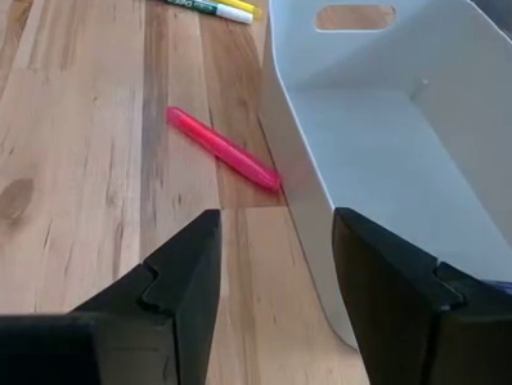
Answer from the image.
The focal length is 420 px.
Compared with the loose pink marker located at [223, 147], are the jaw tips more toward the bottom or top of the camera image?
The jaw tips are closer to the bottom edge than the loose pink marker located at [223, 147].
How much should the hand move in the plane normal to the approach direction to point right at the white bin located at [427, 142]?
To center the white bin located at [427, 142] on the tool axis, the gripper moves 11.9 centimeters right and 3.9 centimeters down.
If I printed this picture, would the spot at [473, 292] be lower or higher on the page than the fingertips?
In the picture, the spot at [473, 292] appears lower than the fingertips.
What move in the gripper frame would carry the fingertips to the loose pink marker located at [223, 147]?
Shift 2.3 centimeters left, 2.9 centimeters down and 14.2 centimeters forward.
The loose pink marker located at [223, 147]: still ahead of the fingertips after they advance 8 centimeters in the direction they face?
Yes.
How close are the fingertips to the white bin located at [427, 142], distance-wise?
Estimated at 21.9 centimeters.
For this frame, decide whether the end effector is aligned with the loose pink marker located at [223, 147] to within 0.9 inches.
No.
